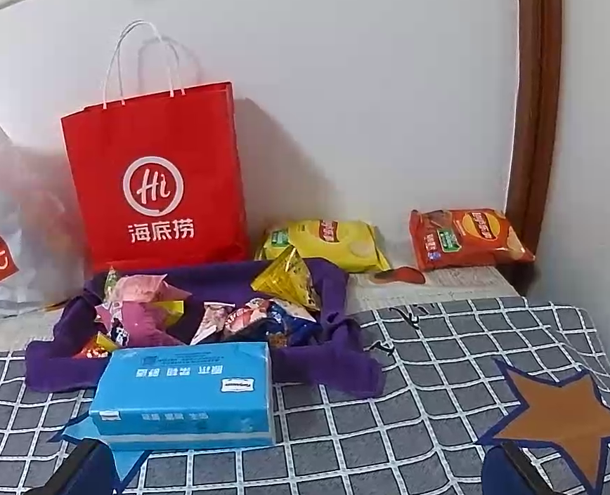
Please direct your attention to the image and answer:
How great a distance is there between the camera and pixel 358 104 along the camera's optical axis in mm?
638

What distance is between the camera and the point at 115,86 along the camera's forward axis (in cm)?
58.1

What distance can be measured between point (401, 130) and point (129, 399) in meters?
0.545

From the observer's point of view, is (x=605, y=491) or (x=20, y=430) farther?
(x=20, y=430)

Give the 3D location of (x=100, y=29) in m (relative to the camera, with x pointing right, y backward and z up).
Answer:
(-0.295, -0.538, 0.339)

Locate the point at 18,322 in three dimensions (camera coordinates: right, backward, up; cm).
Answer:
(-42.5, -53.7, -9.5)

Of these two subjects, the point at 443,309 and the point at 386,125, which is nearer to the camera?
the point at 443,309

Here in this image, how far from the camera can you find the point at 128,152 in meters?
0.525

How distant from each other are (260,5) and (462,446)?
0.604m

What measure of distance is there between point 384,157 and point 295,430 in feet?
1.511

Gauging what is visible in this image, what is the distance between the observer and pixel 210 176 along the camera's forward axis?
54.6cm

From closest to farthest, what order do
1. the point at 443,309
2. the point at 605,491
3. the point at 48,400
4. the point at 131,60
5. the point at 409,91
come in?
the point at 605,491
the point at 48,400
the point at 443,309
the point at 131,60
the point at 409,91

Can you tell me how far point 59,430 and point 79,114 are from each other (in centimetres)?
38.6

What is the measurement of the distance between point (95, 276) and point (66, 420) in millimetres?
253

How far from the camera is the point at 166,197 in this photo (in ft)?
1.827

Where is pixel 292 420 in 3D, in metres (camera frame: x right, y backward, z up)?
(-0.011, -0.372, -0.156)

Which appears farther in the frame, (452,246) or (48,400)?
(452,246)

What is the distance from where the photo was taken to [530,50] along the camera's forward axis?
0.575m

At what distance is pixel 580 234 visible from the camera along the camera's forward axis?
57.0cm

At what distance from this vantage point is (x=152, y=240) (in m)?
0.581

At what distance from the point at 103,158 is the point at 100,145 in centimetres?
1.8

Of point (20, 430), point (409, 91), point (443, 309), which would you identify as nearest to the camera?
point (20, 430)

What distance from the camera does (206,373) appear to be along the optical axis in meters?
0.347
